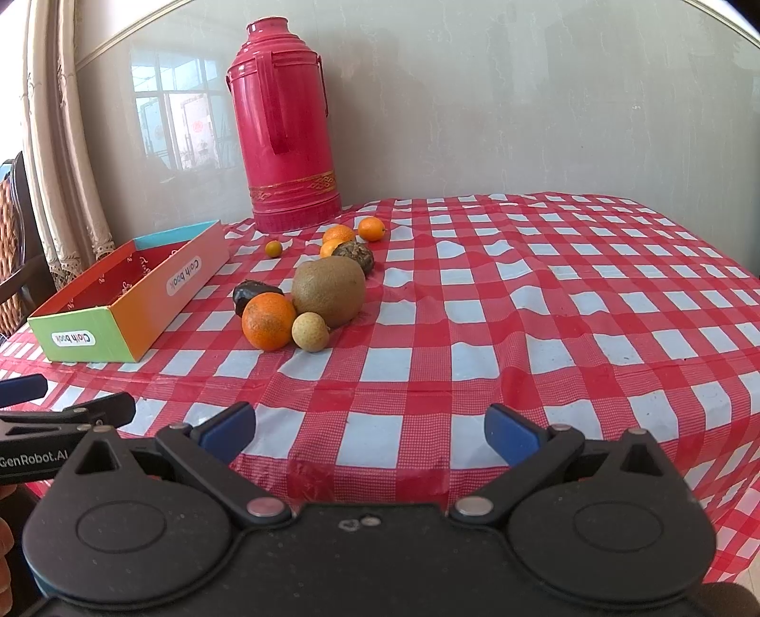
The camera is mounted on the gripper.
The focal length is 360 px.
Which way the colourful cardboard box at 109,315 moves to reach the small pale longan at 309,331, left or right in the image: right.
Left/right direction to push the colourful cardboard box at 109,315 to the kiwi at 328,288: right.
